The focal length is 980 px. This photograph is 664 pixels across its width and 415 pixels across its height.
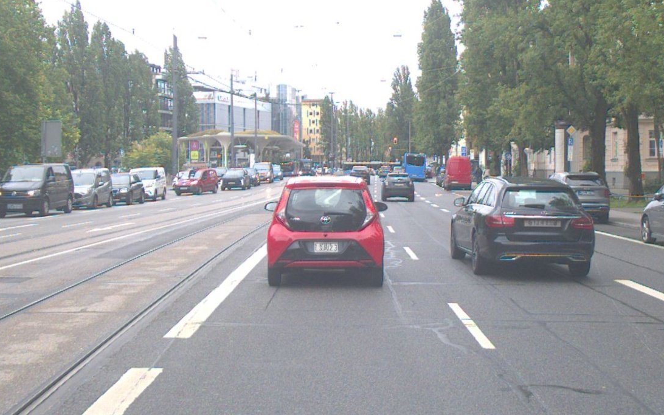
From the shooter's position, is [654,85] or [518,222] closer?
[518,222]

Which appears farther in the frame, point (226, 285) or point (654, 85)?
point (654, 85)

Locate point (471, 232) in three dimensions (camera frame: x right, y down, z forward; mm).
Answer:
(1993, 340, 13981)

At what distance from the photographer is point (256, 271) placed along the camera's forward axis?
50.3ft

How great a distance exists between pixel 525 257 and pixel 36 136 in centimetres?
5889

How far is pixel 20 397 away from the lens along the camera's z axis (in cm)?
675

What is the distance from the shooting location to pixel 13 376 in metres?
7.44

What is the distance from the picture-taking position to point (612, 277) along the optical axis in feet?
48.9

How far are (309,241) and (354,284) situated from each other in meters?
1.13

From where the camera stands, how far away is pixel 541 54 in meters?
51.3

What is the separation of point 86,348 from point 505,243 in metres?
7.02

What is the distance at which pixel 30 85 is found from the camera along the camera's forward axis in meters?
70.5

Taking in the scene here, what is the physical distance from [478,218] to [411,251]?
18.5ft

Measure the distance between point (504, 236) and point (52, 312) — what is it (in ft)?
20.9

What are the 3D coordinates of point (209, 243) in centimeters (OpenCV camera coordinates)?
(-266, 74, 2142)

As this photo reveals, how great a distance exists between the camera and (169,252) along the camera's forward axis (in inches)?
749

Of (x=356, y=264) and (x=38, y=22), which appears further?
(x=38, y=22)

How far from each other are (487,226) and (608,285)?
187 cm

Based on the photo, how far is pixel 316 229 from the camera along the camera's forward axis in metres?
12.8

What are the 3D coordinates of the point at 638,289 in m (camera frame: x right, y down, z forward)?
(4.19, 1.07, 13.42)

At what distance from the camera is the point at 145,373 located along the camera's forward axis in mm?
7608

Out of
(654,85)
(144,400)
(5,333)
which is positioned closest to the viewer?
(144,400)

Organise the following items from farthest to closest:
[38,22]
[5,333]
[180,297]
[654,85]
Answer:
[38,22] > [654,85] > [180,297] > [5,333]
